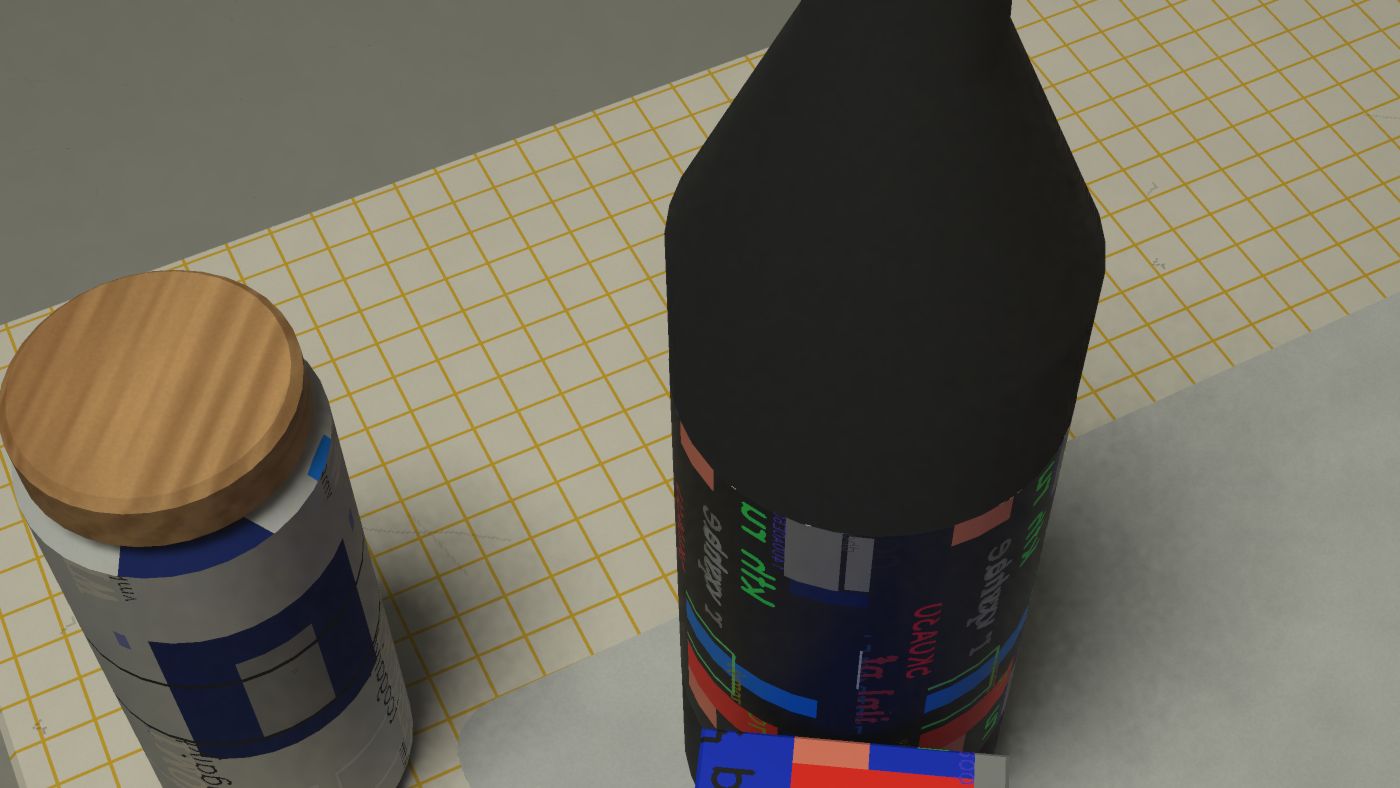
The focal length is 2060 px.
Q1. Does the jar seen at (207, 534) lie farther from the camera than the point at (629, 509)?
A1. no

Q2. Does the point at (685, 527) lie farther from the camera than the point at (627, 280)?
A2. no

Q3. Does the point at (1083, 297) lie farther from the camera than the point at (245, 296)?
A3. no

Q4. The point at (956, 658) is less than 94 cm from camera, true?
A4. yes

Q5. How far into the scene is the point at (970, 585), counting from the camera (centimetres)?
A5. 38.4 cm

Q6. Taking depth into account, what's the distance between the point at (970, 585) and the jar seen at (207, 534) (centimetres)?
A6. 14.2 cm

